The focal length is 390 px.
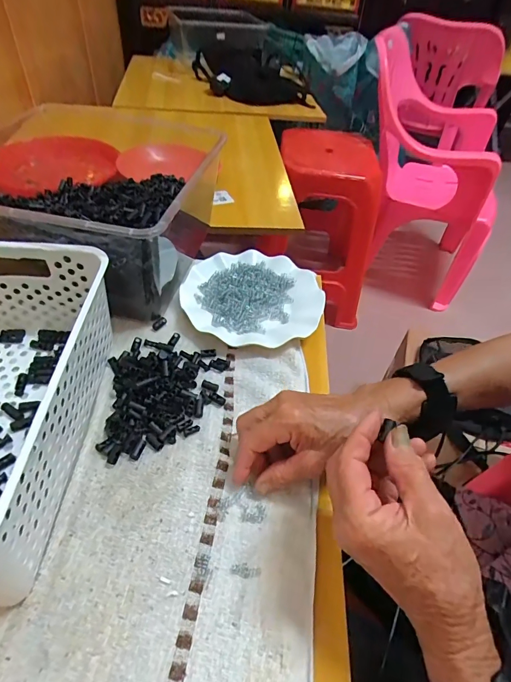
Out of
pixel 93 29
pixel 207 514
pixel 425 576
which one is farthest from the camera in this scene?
pixel 93 29

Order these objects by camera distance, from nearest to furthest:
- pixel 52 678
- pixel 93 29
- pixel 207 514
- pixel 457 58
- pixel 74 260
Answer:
pixel 52 678
pixel 207 514
pixel 74 260
pixel 93 29
pixel 457 58

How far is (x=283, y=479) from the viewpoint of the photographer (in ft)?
1.085

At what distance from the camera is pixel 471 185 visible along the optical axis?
1.008 m

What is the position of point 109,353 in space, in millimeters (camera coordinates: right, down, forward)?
(-164, 14, 434)

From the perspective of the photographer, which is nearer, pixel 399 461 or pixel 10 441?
pixel 399 461

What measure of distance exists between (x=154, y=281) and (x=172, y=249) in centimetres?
12.5

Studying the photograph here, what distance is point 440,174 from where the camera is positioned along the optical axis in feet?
4.430

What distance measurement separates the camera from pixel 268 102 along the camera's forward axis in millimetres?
1191

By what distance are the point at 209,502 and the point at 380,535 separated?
163 millimetres

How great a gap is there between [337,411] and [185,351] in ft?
0.677

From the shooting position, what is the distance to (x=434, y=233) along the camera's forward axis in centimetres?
162.4

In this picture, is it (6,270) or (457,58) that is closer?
(6,270)

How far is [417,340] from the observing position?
958mm

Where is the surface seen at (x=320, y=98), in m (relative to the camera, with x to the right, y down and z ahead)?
(0.248, -0.929, 1.485)

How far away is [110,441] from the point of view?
368mm

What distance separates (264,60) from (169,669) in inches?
56.44

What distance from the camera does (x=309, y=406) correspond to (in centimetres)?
32.0

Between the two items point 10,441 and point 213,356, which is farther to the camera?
point 213,356

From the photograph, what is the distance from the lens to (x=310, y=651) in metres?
0.277

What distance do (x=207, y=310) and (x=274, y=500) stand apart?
0.803 ft

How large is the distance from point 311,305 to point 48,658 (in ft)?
1.367

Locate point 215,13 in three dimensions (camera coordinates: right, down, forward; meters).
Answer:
(-0.148, -1.202, 1.427)
